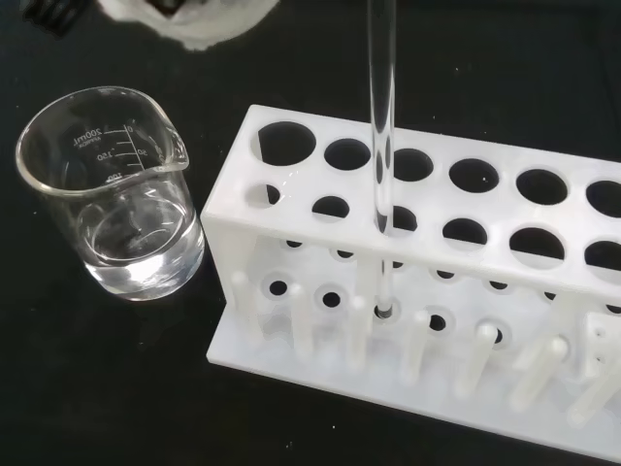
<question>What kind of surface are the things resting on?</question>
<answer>They are resting on a plain black surface.</answer>
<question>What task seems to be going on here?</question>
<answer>Handling lab glassware</answer>
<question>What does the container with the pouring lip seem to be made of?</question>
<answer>Clear glass</answer>
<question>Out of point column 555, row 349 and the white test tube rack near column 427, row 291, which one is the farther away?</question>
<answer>Looking at point column 555, row 349 and the white test tube rack near column 427, row 291, the one further back is the white test tube rack near column 427, row 291.</answer>
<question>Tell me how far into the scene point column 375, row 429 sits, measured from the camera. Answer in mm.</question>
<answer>The range from the camera to point column 375, row 429 is 285 mm.</answer>
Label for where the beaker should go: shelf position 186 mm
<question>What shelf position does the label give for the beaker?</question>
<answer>The label gives a shelf position of 186 mm.</answer>
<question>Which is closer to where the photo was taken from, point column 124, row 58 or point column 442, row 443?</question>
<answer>In the comparison between point column 124, row 58 and point column 442, row 443, the closer to the camera is point column 442, row 443.</answer>
